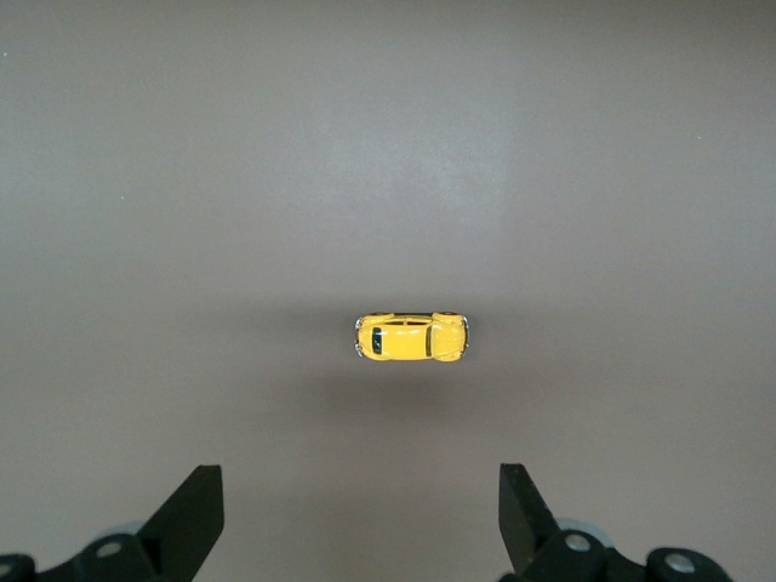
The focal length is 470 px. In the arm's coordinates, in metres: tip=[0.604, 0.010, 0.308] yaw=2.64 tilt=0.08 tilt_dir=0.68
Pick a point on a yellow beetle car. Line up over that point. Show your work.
Yellow beetle car: pixel (386, 336)
Going straight down, the gripper lands at: (390, 315)
Offset right in the picture ≈ -0.003 m
Offset up in the picture ≈ -0.017 m
Picture right, in the arm's axes = (cos(yaw), sin(yaw)) = (cos(2.64), sin(2.64)) = (-0.877, 0.481)
Picture up, in the arm's axes = (-sin(yaw), cos(yaw)) = (-0.481, -0.877)
Move = offset right × picture right + offset up × picture up = -0.003 × (-0.877, 0.481) + (-0.017) × (-0.481, -0.877) = (0.011, 0.013) m
New position = tip + move = (0.604, 0.010) + (0.011, 0.013) = (0.615, 0.023) m
Length of the move = √(0.011² + 0.013²) = 0.017 m
Already lined up (within 0.02 m)? 0.017 < 0.02, so yes
